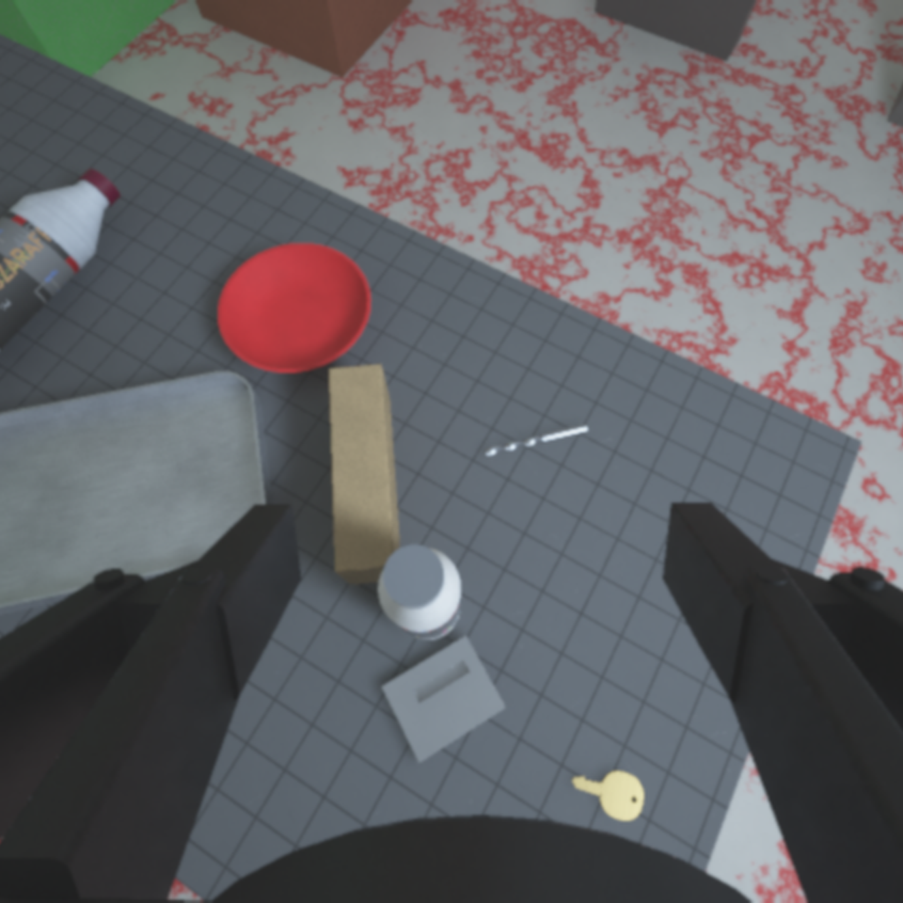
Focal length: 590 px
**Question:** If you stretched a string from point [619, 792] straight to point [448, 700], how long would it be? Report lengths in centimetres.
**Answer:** 12.3

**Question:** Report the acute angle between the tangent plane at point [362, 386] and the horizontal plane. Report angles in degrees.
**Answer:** 0

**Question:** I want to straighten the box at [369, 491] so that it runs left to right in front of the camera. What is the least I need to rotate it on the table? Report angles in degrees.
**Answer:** 84

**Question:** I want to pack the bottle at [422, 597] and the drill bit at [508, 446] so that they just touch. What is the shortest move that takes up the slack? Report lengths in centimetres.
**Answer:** 9.9

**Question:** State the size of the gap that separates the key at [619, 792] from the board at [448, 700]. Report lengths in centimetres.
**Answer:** 6.0

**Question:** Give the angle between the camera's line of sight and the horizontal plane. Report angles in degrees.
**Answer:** 69

